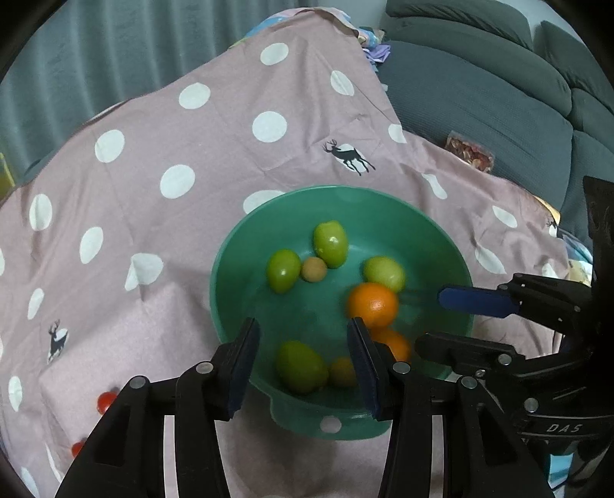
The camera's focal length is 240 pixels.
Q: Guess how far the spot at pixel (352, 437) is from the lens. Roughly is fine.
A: about 10 cm
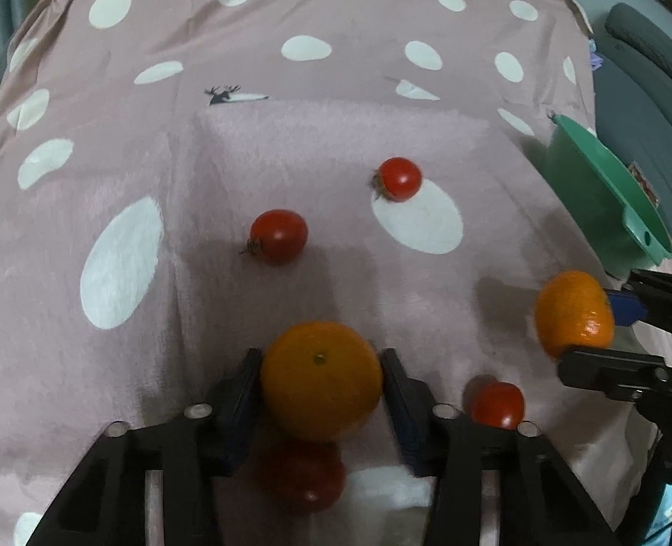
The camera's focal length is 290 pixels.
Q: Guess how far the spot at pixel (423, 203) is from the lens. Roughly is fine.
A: about 20 cm
